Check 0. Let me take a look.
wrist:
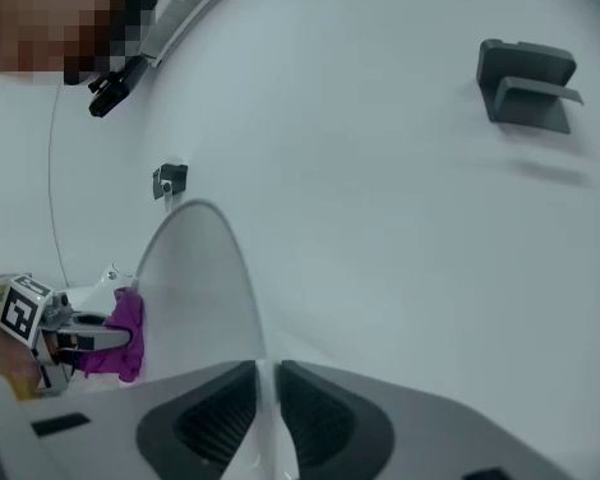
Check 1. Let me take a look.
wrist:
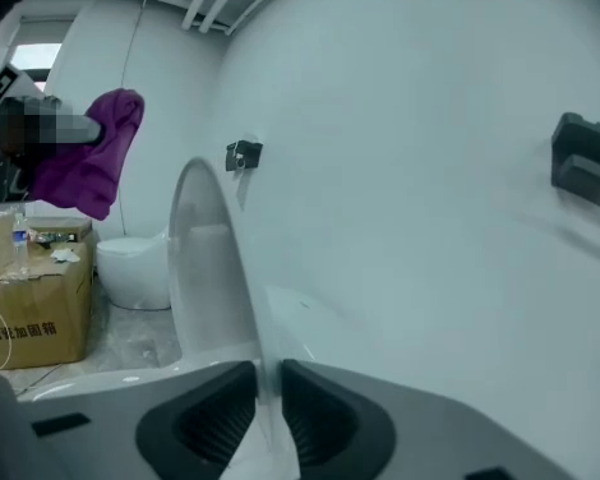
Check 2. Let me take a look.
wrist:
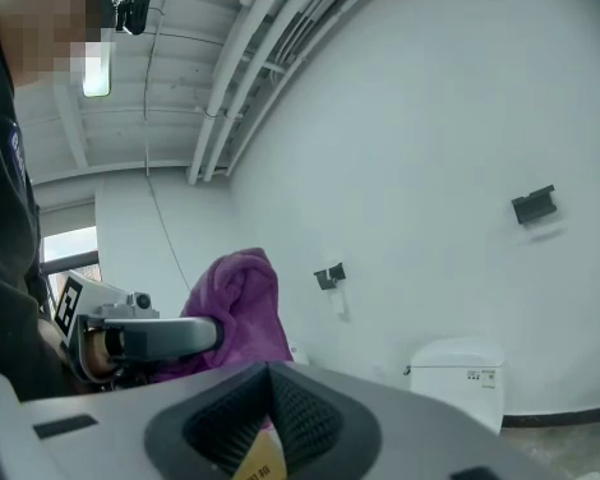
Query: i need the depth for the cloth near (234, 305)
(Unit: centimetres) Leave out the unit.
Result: 13.3
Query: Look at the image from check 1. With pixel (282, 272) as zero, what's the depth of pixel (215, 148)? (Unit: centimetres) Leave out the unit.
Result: 54.3
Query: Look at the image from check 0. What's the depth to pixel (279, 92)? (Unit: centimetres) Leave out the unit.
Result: 48.3
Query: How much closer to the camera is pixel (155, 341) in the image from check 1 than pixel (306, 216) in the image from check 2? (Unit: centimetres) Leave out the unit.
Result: 64.7
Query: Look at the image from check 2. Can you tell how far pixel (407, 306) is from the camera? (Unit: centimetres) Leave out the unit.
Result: 96.5
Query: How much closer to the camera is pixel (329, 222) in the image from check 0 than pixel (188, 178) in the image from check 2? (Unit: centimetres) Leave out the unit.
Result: 158.0
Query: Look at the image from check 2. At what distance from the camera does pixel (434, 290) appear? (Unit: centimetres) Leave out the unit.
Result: 86.4
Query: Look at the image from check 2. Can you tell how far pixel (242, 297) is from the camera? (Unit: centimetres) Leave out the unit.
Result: 13.7
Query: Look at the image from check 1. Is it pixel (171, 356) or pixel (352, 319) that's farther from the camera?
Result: pixel (171, 356)
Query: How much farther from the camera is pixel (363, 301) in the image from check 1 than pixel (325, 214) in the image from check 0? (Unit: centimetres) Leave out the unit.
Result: 7.3
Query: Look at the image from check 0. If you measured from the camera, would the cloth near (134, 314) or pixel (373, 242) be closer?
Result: cloth near (134, 314)
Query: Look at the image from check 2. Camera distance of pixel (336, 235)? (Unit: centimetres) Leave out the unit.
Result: 127.8
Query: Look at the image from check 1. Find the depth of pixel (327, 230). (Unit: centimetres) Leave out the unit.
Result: 57.3
